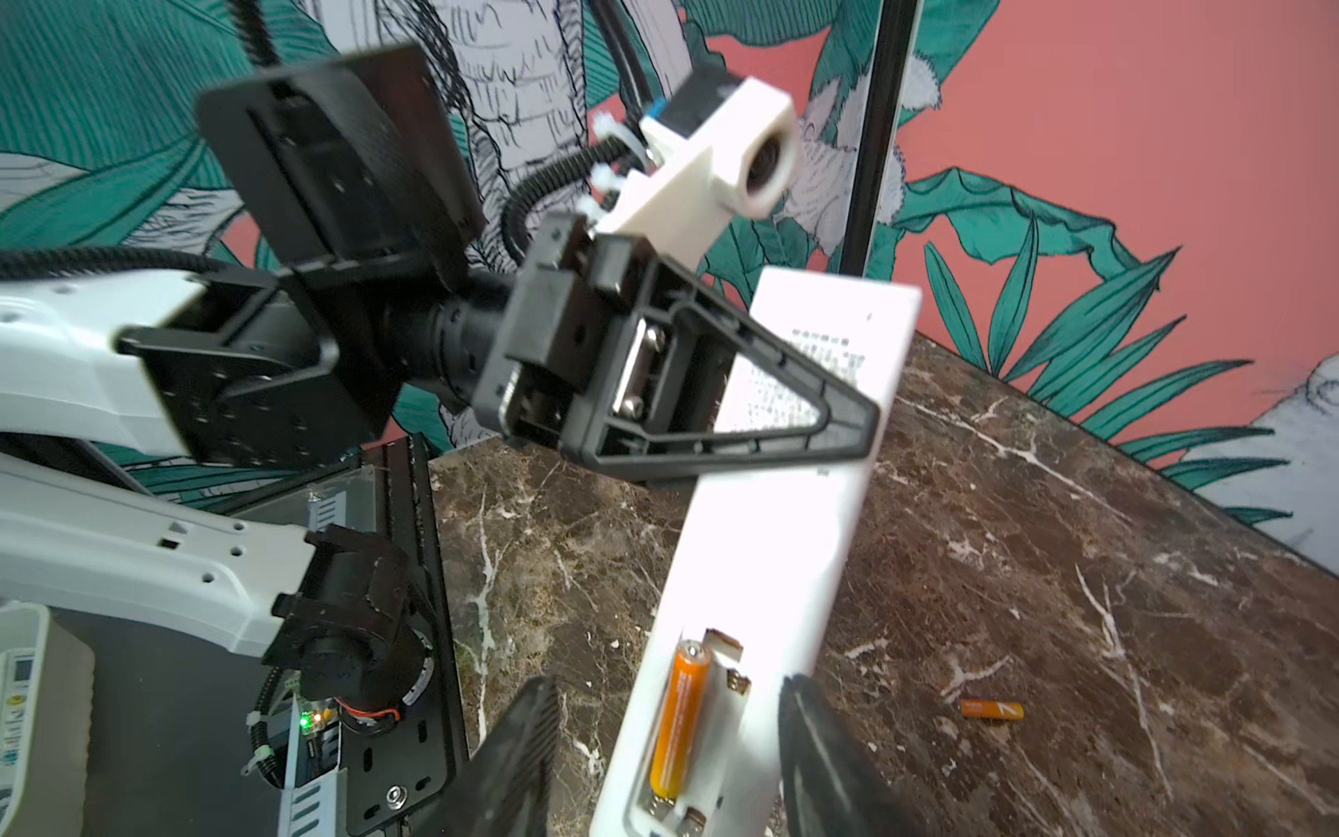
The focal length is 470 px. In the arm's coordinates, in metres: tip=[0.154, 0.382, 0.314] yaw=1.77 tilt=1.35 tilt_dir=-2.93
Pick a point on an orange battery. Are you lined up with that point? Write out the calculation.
Orange battery: pixel (690, 672)
Spot straight below the gripper: (673, 796)
Error right in the image ≈ 0.007 m
Error up in the image ≈ 0.022 m
Image right, in the arm's axes = (cos(yaw), sin(yaw)) = (cos(1.77), sin(1.77)) = (-0.198, 0.980)
Image up, in the arm's axes = (-sin(yaw), cos(yaw)) = (-0.980, -0.198)
Move = error right · image right + error up · image up = 0.007 · (-0.198, 0.980) + 0.022 · (-0.980, -0.198) = (-0.023, 0.003) m
Goal = tip + move = (0.154, 0.382) + (-0.023, 0.003) = (0.131, 0.385) m
Distance to move = √((-0.023)² + 0.003²) = 0.023 m
Lined up (within 0.02 m)? 0.023 ≥ 0.02, so no
